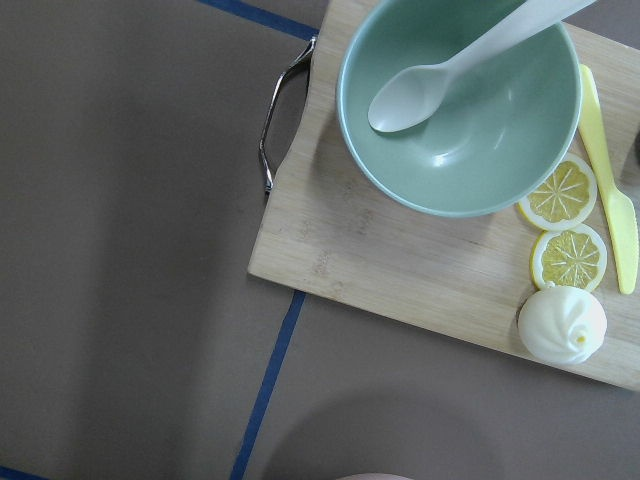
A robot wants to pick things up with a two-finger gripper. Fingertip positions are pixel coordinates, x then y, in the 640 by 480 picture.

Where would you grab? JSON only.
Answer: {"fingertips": [[524, 369], [582, 273]]}

